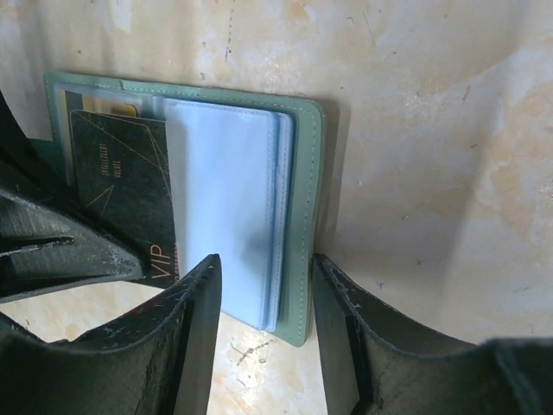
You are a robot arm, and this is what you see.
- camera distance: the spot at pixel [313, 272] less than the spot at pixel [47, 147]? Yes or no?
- Yes.
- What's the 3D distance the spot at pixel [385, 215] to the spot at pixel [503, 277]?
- Around 4.2 centimetres.
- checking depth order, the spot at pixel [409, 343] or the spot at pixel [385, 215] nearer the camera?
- The spot at pixel [409, 343].
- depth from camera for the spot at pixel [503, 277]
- Around 11.9 centimetres.
